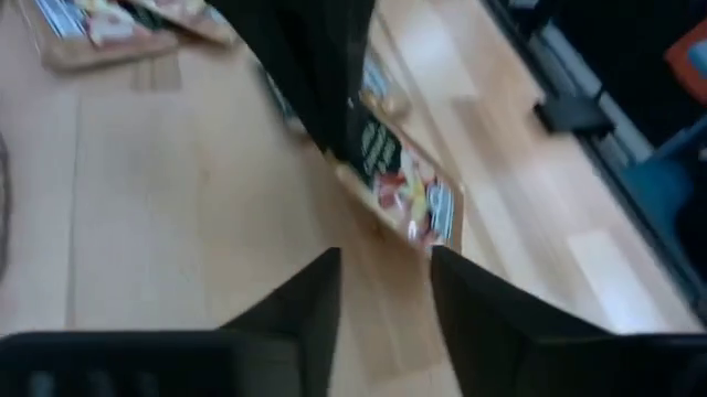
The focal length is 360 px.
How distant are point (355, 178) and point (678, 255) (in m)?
0.206

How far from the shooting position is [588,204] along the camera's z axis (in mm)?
207

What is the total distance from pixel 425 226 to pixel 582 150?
0.155m

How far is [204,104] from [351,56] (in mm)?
97

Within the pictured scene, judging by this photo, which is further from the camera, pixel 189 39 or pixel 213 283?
pixel 189 39

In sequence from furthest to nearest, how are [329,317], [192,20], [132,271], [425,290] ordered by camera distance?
[192,20] > [425,290] > [132,271] > [329,317]

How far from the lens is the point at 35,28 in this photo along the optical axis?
16.7 cm

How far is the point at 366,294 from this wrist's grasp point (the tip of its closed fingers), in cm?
4.3

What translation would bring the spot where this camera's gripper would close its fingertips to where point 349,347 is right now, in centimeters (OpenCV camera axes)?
(-1.2, 3.6, 2.6)

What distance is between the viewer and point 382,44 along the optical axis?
9.24 inches

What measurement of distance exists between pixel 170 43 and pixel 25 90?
0.219ft

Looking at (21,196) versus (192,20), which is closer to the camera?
(21,196)

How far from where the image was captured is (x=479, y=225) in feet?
0.590

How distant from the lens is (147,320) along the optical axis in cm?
12.3

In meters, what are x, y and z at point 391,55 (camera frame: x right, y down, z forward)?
(0.023, -0.095, 0.231)

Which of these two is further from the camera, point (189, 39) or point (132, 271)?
point (189, 39)

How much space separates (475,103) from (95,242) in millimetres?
213

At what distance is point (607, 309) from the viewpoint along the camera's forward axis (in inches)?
6.84

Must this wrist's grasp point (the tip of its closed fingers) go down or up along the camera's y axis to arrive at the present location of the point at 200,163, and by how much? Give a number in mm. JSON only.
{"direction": "up", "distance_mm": 36}

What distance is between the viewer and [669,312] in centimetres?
18.3

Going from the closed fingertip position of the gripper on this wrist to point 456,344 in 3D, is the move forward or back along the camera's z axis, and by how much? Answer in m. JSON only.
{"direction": "back", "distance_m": 0.024}

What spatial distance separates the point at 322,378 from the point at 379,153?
87 mm

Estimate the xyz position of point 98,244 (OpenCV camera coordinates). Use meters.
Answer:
(-0.095, 0.016, 0.131)

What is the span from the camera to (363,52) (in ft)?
0.378

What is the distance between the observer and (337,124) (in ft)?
0.399

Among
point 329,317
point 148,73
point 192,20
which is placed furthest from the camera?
point 192,20

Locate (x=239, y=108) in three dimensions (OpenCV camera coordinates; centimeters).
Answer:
(-5.8, -4.7, 17.9)
